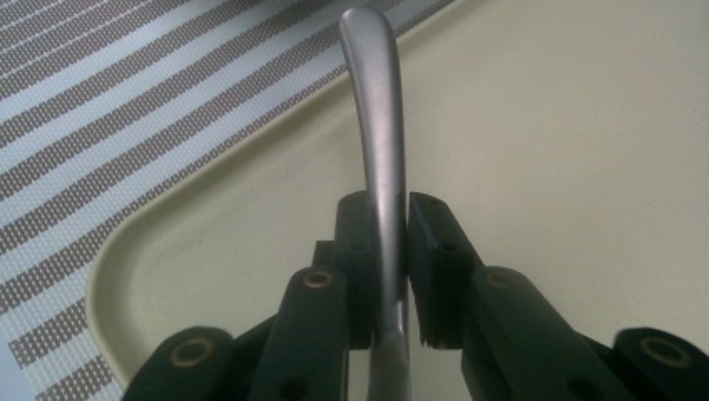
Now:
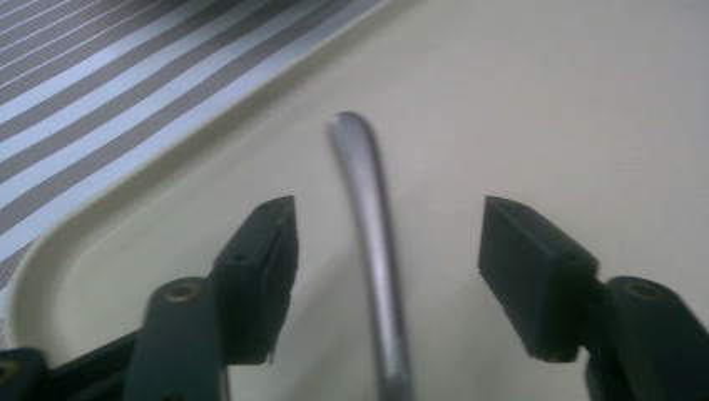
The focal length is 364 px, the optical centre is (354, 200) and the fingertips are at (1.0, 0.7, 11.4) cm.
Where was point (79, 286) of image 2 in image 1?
[147, 277]
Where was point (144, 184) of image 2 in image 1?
[207, 184]
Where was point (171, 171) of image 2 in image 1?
[231, 172]
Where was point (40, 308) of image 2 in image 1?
[114, 295]
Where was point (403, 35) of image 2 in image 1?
[460, 46]
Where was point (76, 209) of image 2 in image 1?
[146, 204]
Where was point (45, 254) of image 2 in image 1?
[120, 244]
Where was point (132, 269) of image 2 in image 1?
[196, 266]
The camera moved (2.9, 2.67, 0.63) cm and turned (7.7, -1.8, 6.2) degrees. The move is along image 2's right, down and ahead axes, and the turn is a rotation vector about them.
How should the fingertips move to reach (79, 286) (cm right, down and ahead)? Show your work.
In image 1: (147, 277)
Lens distortion: small
With the camera's turn undone = (147, 277) rotated by (-7.7, 1.8, -6.2) degrees = (166, 350)
Disparity in x = 166 - 79 = 87 px
Pixels from centre = 166 - 354 = -188 px
Depth = (focal length * move right - pixels from centre * move ahead) / disparity = (364 * 2.9 - (-188) * 0.63) / 87 = (1055.6 - (-118.44)) / 87 = 1174.04 / 87 = 13.5 cm
Right of the camera = (x - centre x) * depth / focal length = (79 - 354) * 13.5 / 364 = -10.2 cm
Down from the camera = (y - centre y) * depth / focal length = (286 - 200) * 13.5 / 364 = 3.2 cm
Offset = (right, down, depth) - fingertips = (-10.2, 3.2, 13.5) - (1.0, 0.7, 11.4) = (-11.2, 2.5, 2.1) cm
Would closing now pinch that exact spot? no
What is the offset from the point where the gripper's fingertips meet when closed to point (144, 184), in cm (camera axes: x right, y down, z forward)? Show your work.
In image 1: (207, 184)
Lens distortion: small
With the camera's turn undone = (207, 184) rotated by (-7.7, 1.8, -6.2) degrees = (221, 248)
Disparity in x = 221 - 144 = 77 px
Pixels from centre = 221 - 354 = -133 px
Depth = (focal length * move right - pixels from centre * move ahead) / disparity = (364 * 2.9 - (-133) * 0.63) / 77 = (1055.6 - (-83.79)) / 77 = 1139.39 / 77 = 14.8 cm
Right of the camera = (x - centre x) * depth / focal length = (144 - 354) * 14.8 / 364 = -8.5 cm
Down from the camera = (y - centre y) * depth / focal length = (184 - 200) * 14.8 / 364 = -0.7 cm
Offset = (right, down, depth) - fingertips = (-8.5, -0.7, 14.8) - (1.0, 0.7, 11.4) = (-9.5, -1.4, 3.4) cm
Would closing now pinch that exact spot? no
